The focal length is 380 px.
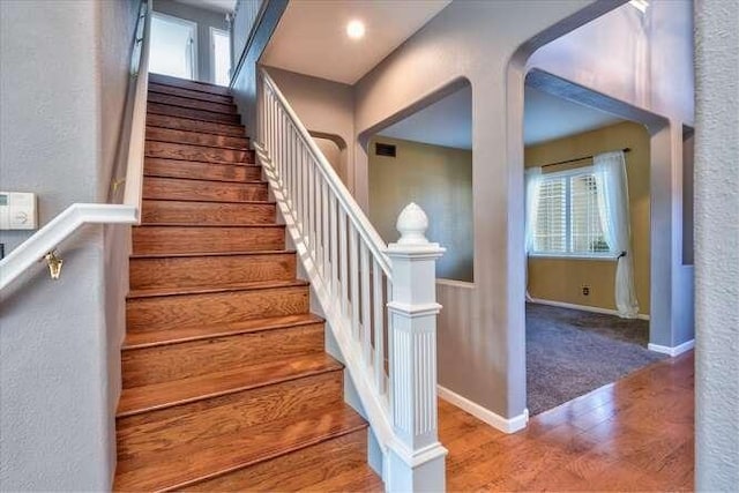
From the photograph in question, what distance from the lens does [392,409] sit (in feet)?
5.13

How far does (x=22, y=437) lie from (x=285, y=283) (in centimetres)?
134

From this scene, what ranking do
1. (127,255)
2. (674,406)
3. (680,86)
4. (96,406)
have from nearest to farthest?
(96,406), (127,255), (674,406), (680,86)

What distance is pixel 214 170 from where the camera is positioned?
308cm

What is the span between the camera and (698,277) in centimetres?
43

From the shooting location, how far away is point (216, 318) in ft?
6.62

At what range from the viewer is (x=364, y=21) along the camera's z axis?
8.77 feet

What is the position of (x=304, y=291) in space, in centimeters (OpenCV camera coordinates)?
(-40, 27, 228)

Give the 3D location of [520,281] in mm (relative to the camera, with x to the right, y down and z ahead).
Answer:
(891, 205, 2223)

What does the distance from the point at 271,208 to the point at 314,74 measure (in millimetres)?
1461

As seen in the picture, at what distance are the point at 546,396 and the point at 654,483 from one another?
90 centimetres

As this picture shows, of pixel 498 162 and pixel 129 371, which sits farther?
pixel 498 162

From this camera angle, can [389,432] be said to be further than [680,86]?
No

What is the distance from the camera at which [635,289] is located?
5035 mm

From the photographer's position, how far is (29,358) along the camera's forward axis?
109 cm

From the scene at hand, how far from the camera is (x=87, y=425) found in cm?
115

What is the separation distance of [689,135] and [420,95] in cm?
310

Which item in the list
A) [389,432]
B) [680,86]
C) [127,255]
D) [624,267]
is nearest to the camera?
[389,432]

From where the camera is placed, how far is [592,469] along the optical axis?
1.83 metres

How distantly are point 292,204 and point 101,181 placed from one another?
1.56 meters

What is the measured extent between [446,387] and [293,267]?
1370mm

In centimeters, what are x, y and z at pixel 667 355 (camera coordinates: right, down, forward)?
(275, 100, 347)

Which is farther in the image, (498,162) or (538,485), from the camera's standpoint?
(498,162)
